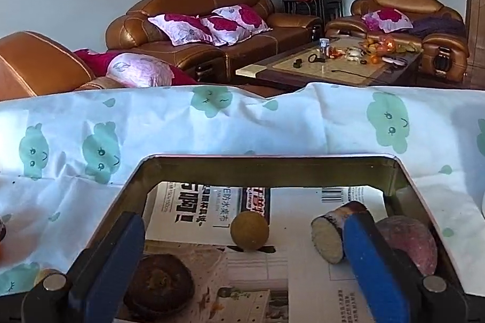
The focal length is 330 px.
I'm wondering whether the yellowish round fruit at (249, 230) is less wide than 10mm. no
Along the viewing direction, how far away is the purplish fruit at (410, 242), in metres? The depth is 0.149m.
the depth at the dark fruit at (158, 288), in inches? Approximately 6.4in.
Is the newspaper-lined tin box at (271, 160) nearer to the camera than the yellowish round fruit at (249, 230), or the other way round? It's the yellowish round fruit.
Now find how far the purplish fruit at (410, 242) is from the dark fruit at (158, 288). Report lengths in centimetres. Around 13.8cm, point to point.
